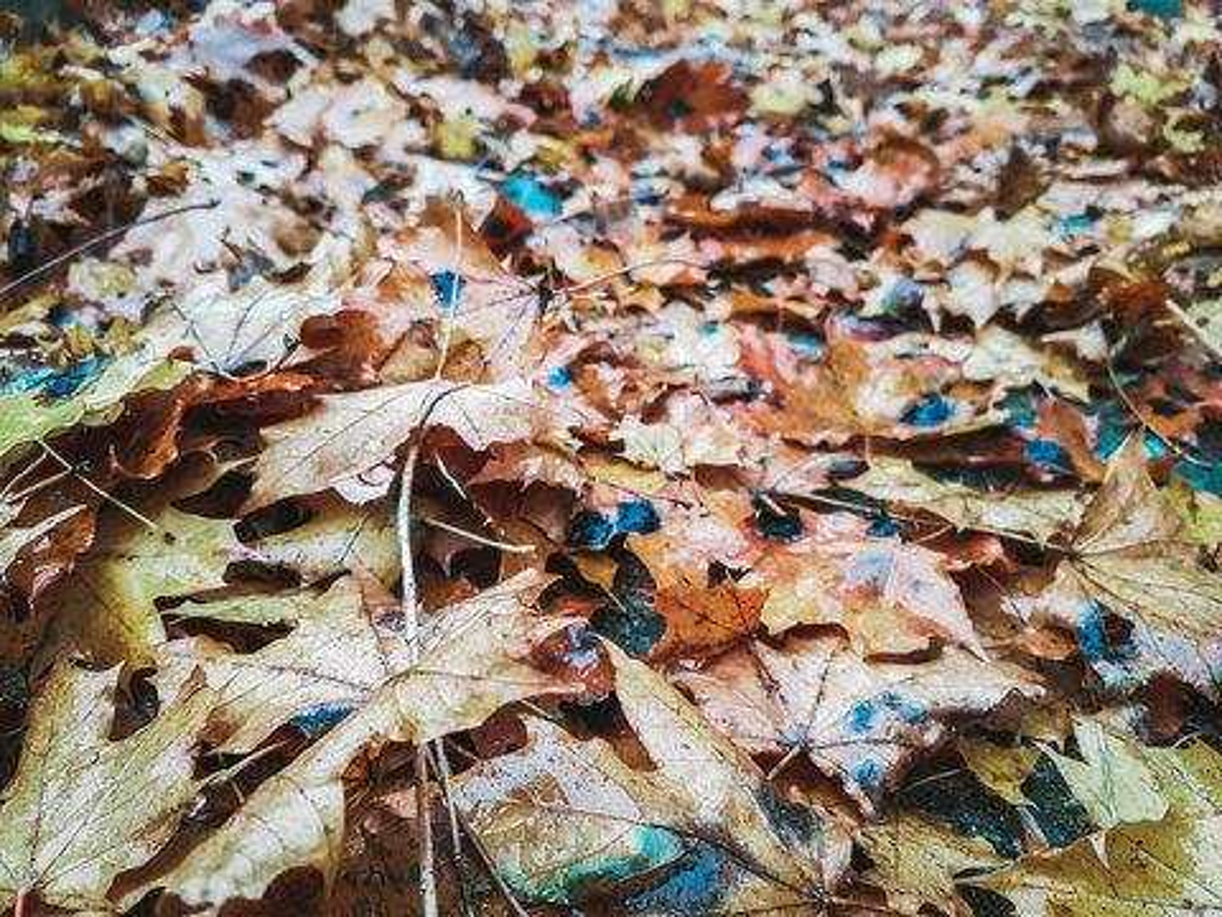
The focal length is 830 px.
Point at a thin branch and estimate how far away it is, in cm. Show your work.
Location: (103, 492)
Opposite edges: (39, 444), (171, 538)
Span in pixels = √((171 − 39)² + (538 − 444)²) = 162 px
Real span ≈ 5.2 cm
Distance from the camera = focal length × real span ÷ span in pixels = 830 × 5.2 ÷ 162 = 26.6 cm
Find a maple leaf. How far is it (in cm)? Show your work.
Location: (846, 706)
Opposite edges: (675, 681), (1034, 696)
Span in pixels = √((1034 − 675)² + (696 − 681)²) = 359 px
Real span ≈ 10.8 cm
Distance from the camera = focal length × real span ÷ span in pixels = 830 × 10.8 ÷ 359 = 25.0 cm
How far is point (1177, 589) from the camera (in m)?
0.278
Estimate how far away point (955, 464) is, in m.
0.376
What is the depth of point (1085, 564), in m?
0.294
